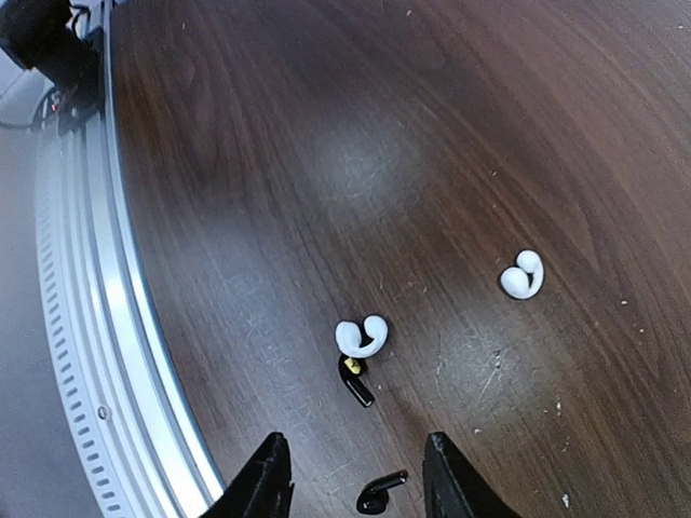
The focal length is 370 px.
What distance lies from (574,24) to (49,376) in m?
0.563

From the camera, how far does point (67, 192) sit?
28.5 cm

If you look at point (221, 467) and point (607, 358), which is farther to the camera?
point (221, 467)

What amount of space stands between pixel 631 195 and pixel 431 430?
7.84 inches

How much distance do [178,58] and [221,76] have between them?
7.6 cm

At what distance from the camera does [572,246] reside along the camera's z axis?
19.5cm

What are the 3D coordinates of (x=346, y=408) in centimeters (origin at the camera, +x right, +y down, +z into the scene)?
(-0.3, 8.6, 19.5)

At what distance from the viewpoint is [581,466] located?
0.524 ft

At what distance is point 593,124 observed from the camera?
0.212m

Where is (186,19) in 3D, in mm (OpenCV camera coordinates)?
(-187, -269, 327)

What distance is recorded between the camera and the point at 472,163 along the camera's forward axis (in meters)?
0.220

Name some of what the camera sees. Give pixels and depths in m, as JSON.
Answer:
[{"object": "black earbuds", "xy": [356, 381], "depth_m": 0.195}, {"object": "table", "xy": [323, 130], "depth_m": 0.246}]

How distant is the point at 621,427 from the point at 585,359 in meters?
0.052

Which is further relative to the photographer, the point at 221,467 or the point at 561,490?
the point at 221,467

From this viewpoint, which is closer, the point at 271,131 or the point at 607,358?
the point at 607,358

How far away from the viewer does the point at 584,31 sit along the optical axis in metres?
0.236

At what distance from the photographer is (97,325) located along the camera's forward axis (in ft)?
0.782

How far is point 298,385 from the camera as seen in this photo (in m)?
0.203
